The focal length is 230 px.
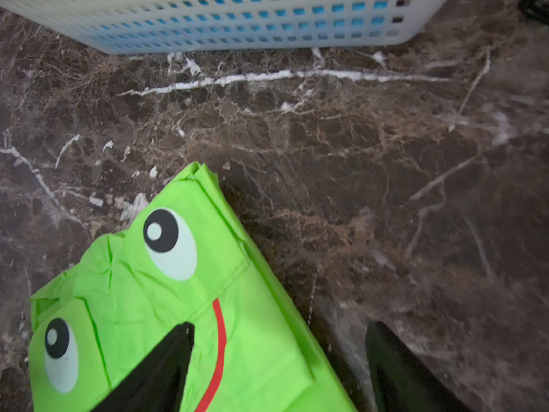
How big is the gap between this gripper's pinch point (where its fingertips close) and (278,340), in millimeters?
40

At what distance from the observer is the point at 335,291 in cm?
15.5

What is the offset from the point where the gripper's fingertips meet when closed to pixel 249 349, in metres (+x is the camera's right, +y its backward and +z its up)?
(-0.015, -0.040, -0.027)

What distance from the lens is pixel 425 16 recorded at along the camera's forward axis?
0.127 meters

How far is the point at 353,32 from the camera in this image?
0.143m

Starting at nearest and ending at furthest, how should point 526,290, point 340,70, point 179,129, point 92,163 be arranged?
1. point 526,290
2. point 340,70
3. point 179,129
4. point 92,163

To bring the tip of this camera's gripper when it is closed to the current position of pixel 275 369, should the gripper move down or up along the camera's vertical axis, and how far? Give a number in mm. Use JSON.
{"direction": "down", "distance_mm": 34}

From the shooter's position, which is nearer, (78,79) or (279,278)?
(279,278)

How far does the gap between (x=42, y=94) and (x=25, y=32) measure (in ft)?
0.300

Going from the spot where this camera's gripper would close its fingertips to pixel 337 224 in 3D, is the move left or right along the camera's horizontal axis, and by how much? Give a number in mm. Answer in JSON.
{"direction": "right", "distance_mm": 43}

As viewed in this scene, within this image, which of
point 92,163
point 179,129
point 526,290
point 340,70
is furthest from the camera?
point 92,163

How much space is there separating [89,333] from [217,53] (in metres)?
0.237

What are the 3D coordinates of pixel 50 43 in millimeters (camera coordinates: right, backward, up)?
(-255, -261, 172)

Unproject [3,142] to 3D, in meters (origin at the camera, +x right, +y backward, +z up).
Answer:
(-0.313, -0.266, 0.068)

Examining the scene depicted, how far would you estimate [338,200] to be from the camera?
16.1 cm

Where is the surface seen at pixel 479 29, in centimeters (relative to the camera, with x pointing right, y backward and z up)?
(13.2, -14.8, 10.6)

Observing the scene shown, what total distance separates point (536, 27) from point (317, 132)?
0.459 ft

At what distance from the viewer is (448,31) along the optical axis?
0.153 metres

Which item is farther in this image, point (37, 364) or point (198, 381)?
point (37, 364)

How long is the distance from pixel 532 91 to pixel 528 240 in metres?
0.083

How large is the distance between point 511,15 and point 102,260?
320 millimetres

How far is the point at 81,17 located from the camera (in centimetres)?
15.8

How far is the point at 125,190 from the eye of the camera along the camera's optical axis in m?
0.211

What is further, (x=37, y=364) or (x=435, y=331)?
(x=37, y=364)

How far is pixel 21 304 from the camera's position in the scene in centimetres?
23.2

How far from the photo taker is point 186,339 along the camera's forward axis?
3.48 inches

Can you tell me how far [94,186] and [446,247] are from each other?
0.961 ft
